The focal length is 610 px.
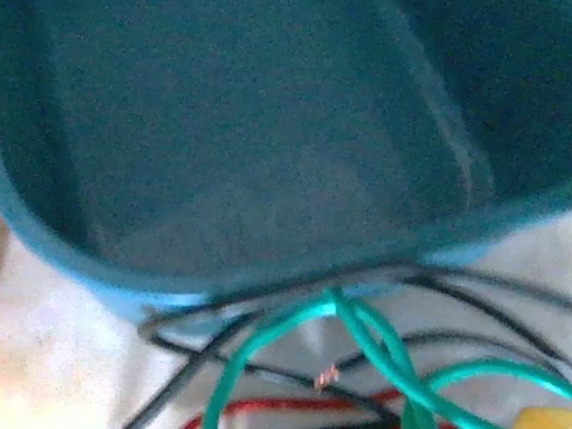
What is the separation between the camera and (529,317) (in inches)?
7.80

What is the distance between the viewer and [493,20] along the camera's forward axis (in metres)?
0.21

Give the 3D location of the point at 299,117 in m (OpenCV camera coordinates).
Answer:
(0.004, -0.035, 0.222)

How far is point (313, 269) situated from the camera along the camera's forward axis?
12.6 centimetres

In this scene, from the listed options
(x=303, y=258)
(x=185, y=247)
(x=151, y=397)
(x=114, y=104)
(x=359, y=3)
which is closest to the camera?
(x=303, y=258)

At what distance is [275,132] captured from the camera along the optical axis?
218mm

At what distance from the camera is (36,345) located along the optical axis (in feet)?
0.57

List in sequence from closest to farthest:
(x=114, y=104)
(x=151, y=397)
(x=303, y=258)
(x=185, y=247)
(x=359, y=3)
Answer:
(x=303, y=258)
(x=151, y=397)
(x=185, y=247)
(x=114, y=104)
(x=359, y=3)

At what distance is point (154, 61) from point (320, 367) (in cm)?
12.7

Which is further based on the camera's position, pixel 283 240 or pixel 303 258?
pixel 283 240

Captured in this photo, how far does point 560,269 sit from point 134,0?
0.603 ft

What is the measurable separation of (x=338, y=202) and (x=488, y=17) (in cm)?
7.7

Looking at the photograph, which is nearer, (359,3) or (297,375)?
(297,375)

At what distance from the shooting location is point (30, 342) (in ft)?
0.57

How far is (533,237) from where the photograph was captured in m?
0.21

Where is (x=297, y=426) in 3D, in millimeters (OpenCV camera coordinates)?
(3, 60, 174)

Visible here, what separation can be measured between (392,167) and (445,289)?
4.7 cm

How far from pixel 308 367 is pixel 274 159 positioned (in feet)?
0.23

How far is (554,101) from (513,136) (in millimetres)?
21

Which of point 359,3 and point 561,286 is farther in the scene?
point 359,3

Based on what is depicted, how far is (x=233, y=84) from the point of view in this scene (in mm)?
226

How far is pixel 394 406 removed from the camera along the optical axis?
17.9 centimetres

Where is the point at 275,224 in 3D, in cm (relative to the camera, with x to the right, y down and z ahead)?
(-0.4, 0.3, 20.2)
